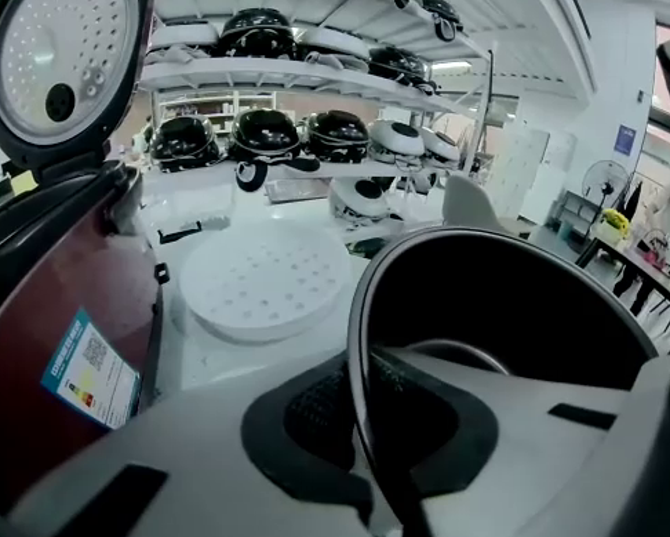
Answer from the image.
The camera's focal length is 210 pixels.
Input: Depth of pixel (521,87) from the viewer?
Options: 2.28 m | 1.29 m
Output: 2.28 m
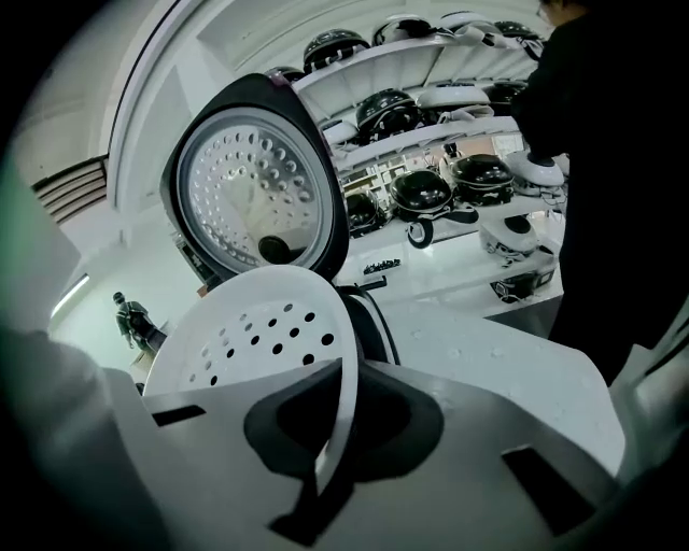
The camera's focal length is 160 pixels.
Input: Depth of the lid @ (253,194) from the viewer?
Options: 0.25 m | 0.35 m | 0.17 m
Output: 0.17 m
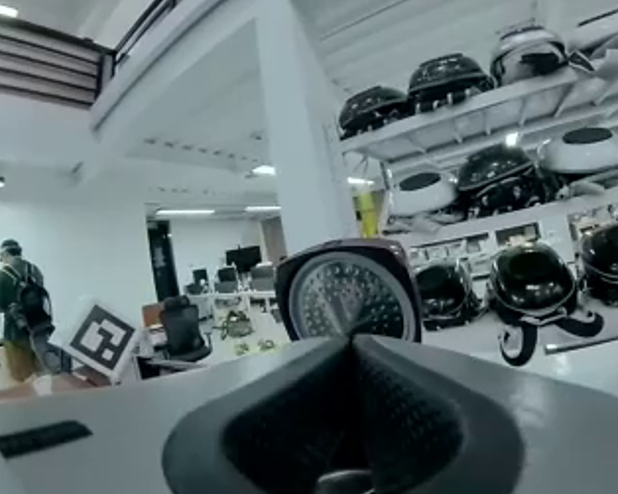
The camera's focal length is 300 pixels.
Input: Depth of pixel (329,247) from the viewer?
Options: 0.51 m | 2.12 m | 0.25 m | 1.04 m
Output: 0.51 m
